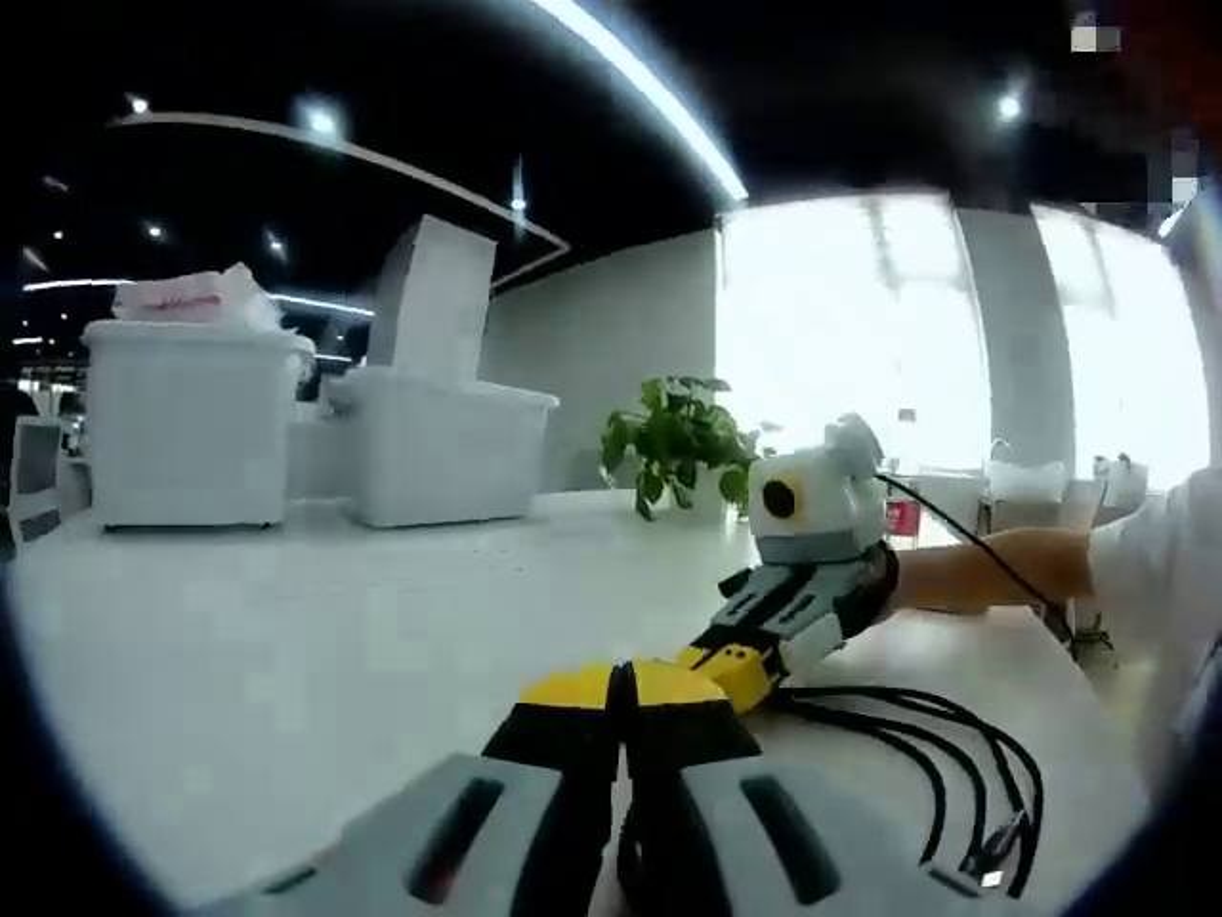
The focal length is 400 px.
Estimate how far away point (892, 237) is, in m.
1.861
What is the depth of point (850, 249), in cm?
205.7
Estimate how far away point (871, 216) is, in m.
1.926
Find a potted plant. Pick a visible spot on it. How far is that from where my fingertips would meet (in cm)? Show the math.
Where the fingertips would meet: pixel (617, 620), depth ~ 12.4 cm
Potted plant: pixel (684, 438), depth ~ 83.5 cm
Forward = object depth - fingertip depth = 83.5 - 12.4 = 71.1 cm
Right of the fingertips ~ 12.7 cm
Down from the fingertips ~ -10.7 cm
Total distance = sqrt(forward**2 + right**2 + down**2) = sqrt(71.1**2 + 12.7**2 + (-10.7)**2) = 73.0 cm
